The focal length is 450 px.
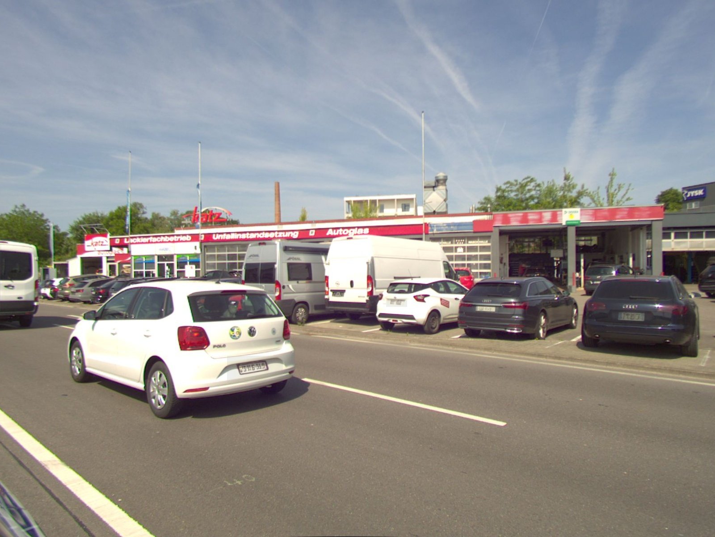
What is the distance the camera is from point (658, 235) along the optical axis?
26.9m

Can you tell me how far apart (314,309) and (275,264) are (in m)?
9.27

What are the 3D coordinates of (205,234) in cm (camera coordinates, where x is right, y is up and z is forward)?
(-1272, 273, 3693)

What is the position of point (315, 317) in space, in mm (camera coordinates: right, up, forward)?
(-482, -541, 5111)

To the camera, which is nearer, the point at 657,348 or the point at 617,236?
the point at 657,348

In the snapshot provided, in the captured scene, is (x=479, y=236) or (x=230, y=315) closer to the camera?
(x=230, y=315)

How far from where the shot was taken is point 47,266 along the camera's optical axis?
12.4 metres

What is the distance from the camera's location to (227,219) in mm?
43751

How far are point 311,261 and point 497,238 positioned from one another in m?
18.4

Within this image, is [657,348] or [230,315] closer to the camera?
[230,315]

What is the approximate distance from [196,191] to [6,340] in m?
29.3

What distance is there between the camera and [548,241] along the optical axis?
4455 cm

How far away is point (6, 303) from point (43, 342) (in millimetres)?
2136

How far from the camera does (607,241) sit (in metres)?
40.5

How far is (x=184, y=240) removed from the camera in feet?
124

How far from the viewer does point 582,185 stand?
44.5m

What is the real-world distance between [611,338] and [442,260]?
28.3ft

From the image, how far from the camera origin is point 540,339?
33.3 feet

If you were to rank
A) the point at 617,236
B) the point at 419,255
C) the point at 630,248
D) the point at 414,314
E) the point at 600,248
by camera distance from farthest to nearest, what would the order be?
the point at 600,248 > the point at 617,236 > the point at 630,248 > the point at 419,255 > the point at 414,314

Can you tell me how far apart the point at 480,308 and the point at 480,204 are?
134 feet

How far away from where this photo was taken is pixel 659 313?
310 inches

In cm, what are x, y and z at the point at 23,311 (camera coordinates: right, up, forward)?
(-903, -112, 1184)

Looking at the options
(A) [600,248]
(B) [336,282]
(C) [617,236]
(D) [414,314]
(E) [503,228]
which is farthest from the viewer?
(A) [600,248]
